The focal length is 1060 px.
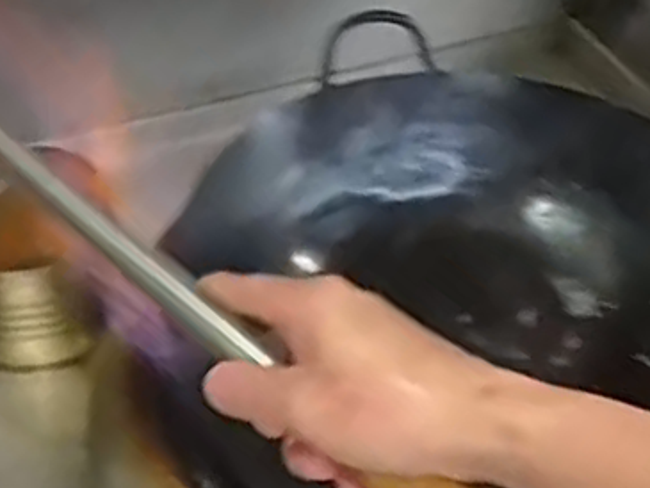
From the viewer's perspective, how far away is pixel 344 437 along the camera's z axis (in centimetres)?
41.9

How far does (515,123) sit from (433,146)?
2.63 inches

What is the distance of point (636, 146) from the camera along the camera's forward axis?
32.74 inches

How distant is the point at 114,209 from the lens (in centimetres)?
93.8

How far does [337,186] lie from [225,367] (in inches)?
14.94

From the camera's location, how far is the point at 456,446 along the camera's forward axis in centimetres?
40.5

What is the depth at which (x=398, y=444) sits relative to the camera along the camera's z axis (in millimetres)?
411

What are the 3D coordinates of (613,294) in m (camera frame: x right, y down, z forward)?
(0.218, 0.038, 0.816)

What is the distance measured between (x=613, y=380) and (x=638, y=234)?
111 mm

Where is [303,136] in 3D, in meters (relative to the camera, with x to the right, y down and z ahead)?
(-0.017, -0.083, 0.816)

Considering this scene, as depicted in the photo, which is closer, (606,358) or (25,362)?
(606,358)

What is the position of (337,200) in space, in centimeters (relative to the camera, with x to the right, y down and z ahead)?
(1.0, -3.4, 83.9)

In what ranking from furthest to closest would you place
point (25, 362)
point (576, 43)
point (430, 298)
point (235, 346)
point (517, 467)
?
point (576, 43) → point (25, 362) → point (430, 298) → point (235, 346) → point (517, 467)

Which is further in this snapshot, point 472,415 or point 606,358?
point 606,358

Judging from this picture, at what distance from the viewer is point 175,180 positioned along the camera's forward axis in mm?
965

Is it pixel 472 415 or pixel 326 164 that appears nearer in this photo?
pixel 472 415

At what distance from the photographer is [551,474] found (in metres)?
0.396

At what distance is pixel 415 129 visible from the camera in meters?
0.861

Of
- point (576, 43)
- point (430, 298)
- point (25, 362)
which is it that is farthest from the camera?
point (576, 43)

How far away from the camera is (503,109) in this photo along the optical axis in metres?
0.858

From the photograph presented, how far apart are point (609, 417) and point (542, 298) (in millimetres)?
438

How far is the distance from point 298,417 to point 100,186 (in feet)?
1.819

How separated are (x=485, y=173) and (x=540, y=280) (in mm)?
96
